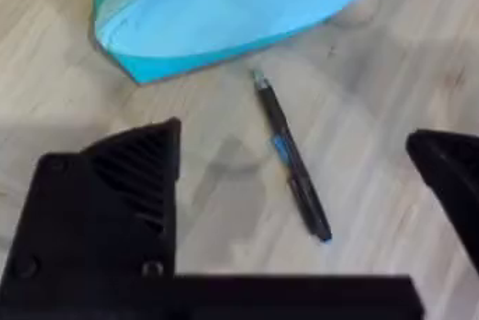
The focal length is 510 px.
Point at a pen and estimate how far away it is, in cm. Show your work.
Location: (293, 160)
Edge pixels: (254, 71), (324, 240)
Size in the image = sqrt((324 - 254)**2 + (240 - 71)**2) = 183 px
Actual size ~ 14.0 cm
Depth = focal length * actual size / size in the image = 510 * 14.0 / 183 = 39.0 cm
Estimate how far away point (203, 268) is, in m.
0.363
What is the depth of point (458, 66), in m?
0.476
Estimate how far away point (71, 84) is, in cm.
35.4
